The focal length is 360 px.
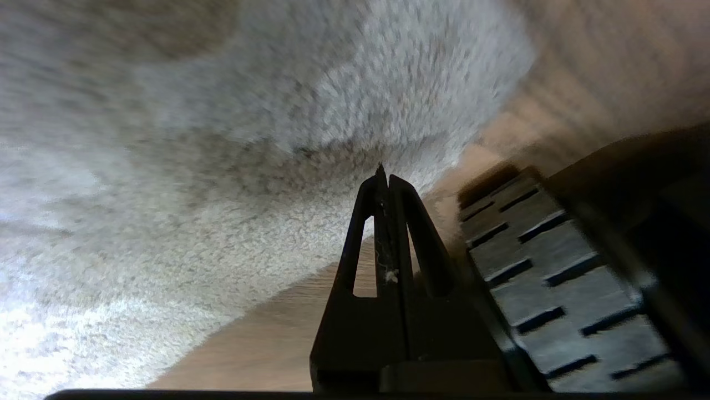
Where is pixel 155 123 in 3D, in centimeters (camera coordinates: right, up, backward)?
(-6.6, 2.8, -11.8)

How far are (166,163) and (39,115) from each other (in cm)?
3.8

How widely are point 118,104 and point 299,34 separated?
0.196ft

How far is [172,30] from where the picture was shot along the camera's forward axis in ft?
0.320

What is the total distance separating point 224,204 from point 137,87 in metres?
0.065

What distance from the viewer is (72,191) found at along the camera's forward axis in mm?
130

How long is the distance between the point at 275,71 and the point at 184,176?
5.7 cm

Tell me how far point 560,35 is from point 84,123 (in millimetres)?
180

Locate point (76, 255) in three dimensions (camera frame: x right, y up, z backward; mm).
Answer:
(-123, -22, -159)

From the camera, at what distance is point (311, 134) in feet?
0.480

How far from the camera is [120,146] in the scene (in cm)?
12.1

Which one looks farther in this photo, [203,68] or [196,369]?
[196,369]

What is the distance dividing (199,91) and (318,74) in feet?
0.131

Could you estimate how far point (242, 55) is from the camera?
4.33 inches

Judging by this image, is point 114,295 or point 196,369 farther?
point 196,369

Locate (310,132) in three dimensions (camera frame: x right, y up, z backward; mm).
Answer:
(-17, 30, -145)

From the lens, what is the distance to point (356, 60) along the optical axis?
0.415ft

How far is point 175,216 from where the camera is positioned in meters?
0.157

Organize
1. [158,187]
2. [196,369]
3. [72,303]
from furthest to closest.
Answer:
1. [196,369]
2. [72,303]
3. [158,187]

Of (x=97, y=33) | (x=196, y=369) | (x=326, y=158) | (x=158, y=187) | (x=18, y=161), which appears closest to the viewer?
(x=97, y=33)

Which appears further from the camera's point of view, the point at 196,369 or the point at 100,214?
the point at 196,369

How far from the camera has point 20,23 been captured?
8.6 cm

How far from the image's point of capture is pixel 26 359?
0.711 ft
